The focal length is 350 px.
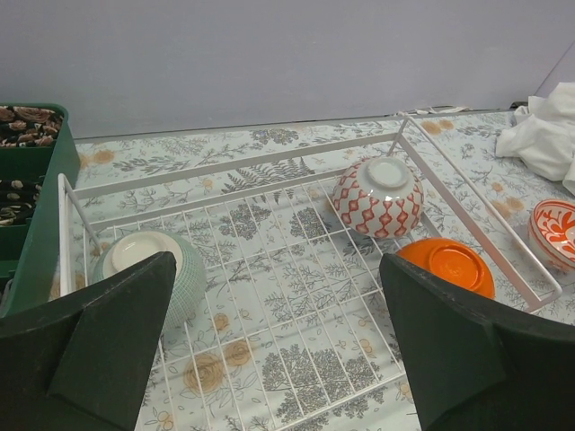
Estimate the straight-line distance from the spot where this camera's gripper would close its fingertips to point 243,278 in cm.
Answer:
28.6

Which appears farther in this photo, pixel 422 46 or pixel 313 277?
pixel 422 46

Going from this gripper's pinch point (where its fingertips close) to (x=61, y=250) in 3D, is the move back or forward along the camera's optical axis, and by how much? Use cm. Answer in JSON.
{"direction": "forward", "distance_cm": 11.5}

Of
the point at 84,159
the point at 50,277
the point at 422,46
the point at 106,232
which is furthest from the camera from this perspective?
the point at 422,46

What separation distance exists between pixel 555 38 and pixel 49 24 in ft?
2.768

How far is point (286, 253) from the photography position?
456 mm

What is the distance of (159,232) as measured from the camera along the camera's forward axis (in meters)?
0.352

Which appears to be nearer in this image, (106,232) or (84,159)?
(106,232)

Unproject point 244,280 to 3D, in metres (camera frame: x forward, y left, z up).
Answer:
(0.425, 0.043, -0.075)

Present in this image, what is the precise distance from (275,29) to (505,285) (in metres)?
0.479

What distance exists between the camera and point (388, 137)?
18.21 inches

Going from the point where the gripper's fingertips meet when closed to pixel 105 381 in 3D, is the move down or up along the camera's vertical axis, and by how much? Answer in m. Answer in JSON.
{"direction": "down", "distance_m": 0.025}

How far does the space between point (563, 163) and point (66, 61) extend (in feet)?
2.536

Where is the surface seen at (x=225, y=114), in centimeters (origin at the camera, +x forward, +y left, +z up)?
(59.7, 9.2, 17.7)

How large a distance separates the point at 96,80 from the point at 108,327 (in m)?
0.509

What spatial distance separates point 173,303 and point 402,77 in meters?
0.563

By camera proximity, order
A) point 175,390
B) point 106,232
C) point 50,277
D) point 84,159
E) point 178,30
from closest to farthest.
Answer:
point 175,390
point 50,277
point 106,232
point 178,30
point 84,159

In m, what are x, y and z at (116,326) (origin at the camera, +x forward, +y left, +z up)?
(0.098, 0.046, -0.030)

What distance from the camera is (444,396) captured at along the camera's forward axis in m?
0.094

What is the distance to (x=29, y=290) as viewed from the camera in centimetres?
33.1

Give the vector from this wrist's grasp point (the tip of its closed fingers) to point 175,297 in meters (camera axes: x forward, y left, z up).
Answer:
(0.169, 0.094, -0.054)

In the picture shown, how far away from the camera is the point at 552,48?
0.679 metres

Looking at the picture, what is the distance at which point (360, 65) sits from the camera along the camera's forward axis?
1.946 ft

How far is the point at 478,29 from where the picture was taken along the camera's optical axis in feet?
1.967

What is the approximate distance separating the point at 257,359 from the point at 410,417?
0.546 ft

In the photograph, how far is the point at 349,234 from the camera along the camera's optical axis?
1.557 ft

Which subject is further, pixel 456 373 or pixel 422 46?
pixel 422 46
